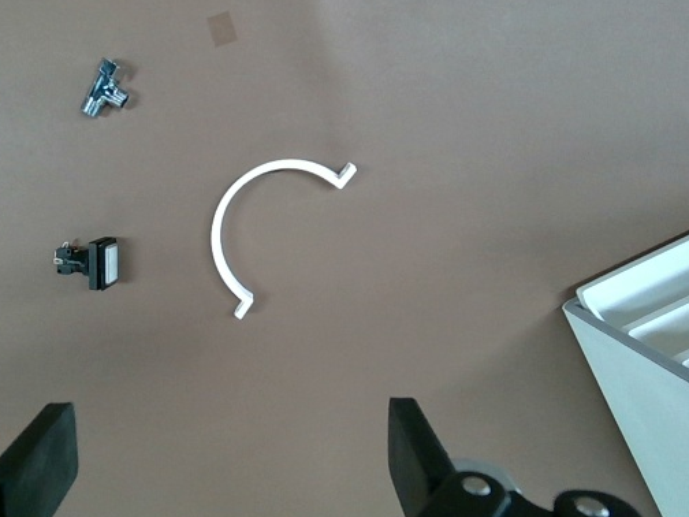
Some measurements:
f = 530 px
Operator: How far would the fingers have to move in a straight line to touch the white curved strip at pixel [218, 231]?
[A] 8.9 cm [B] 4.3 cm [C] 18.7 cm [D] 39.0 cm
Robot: D
